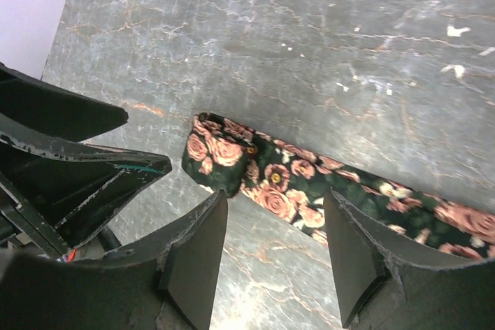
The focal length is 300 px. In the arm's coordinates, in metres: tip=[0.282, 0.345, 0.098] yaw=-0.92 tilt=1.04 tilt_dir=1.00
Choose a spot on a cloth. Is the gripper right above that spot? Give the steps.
Cloth: at (237, 161)
Spot straight below the gripper: (335, 191)
Gap right in the image ≈ -0.061 m
Gap up in the image ≈ 0.022 m
Image right, in the arm's axes = (cos(yaw), sin(yaw)) = (cos(-0.92), sin(-0.92)) = (0.606, -0.796)
Image up, in the arm's axes = (-sin(yaw), cos(yaw)) = (0.796, 0.606)
Move = gap right · image right + gap up · image up = -0.061 · (0.606, -0.796) + 0.022 · (0.796, 0.606) = (-0.019, 0.062) m
New position = tip + move = (0.282, 0.345) + (-0.019, 0.062) = (0.263, 0.407) m
Distance to move = √((-0.019)² + 0.062²) = 0.065 m
Lined up (within 0.02 m)? 0.065 ≥ 0.02, so no
